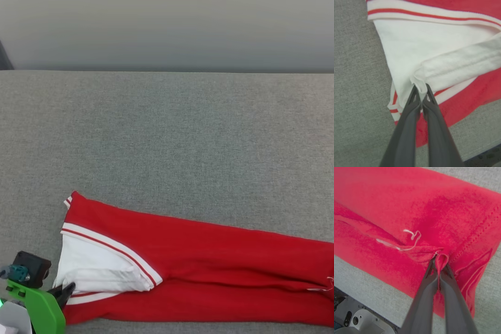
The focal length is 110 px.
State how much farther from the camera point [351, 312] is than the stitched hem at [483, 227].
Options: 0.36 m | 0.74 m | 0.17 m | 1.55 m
0.36 m
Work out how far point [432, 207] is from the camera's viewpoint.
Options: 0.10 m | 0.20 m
0.10 m
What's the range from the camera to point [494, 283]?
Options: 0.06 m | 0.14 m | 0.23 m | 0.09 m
0.09 m
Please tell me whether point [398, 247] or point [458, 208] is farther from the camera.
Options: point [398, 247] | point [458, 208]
point [398, 247]
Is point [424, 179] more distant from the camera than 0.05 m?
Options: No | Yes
Yes
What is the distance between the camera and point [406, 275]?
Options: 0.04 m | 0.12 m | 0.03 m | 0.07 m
0.12 m
